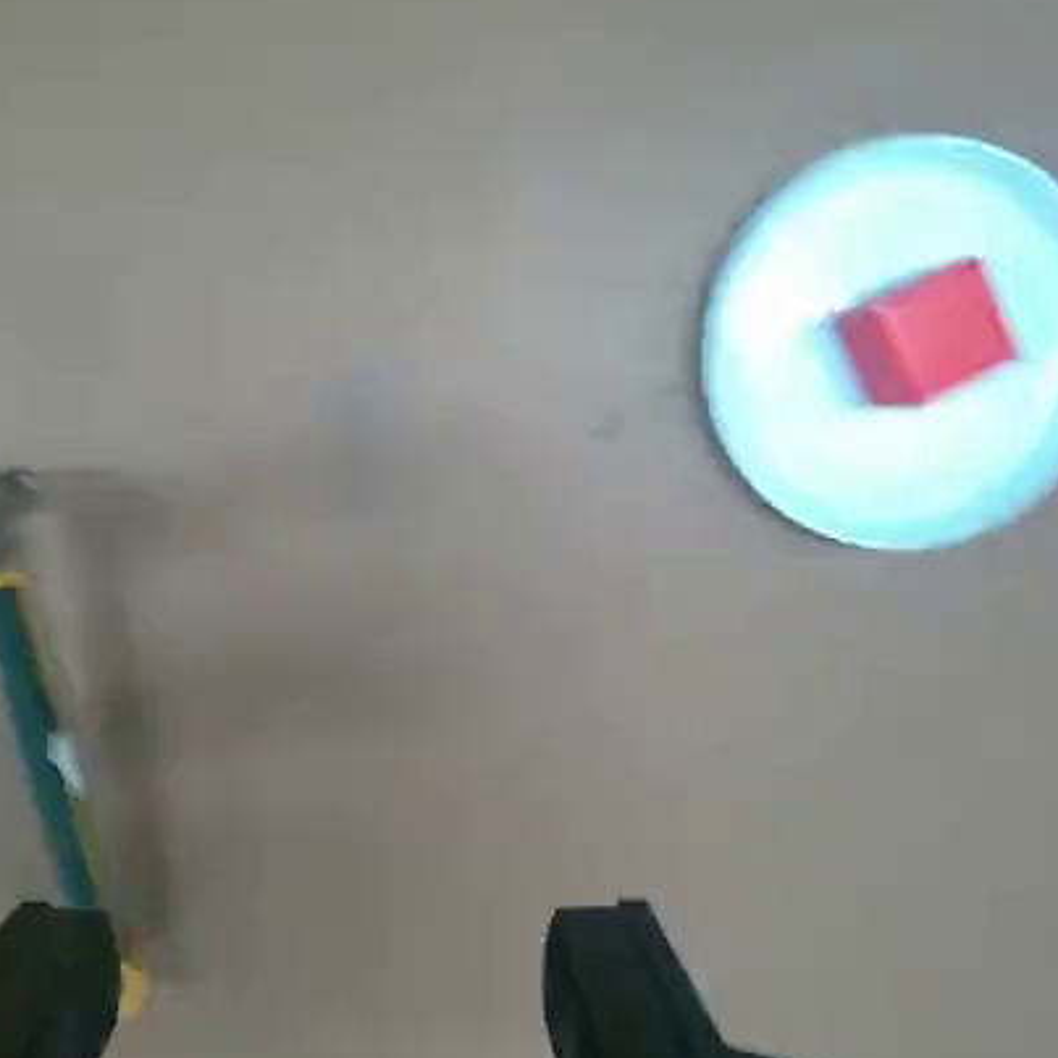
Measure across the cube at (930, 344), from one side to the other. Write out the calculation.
True size ≈ 5.1 cm
Opposite edges: (905, 285), (952, 393)
Apparent size = √((952 - 905)² + (393 - 285)²) = 118 px
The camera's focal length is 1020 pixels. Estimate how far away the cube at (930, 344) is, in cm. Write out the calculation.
Depth = focal length × true size / apparent size = 1020 × 5.1 / 118 = 44.1 cm
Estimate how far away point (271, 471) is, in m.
0.499
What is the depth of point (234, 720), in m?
0.522
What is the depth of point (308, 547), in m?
0.505
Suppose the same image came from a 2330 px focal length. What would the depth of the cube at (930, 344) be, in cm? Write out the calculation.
Depth = focal length × true size / apparent size = 2330 × 5.1 / 118 = 100.7 cm
